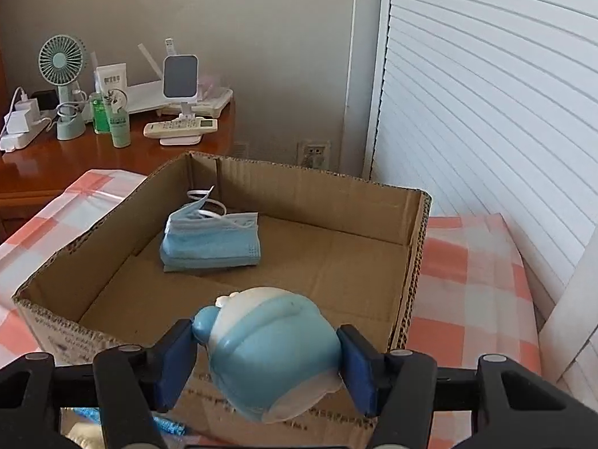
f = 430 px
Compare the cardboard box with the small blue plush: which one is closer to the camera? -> the small blue plush
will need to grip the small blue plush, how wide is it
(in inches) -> 1.5 inches
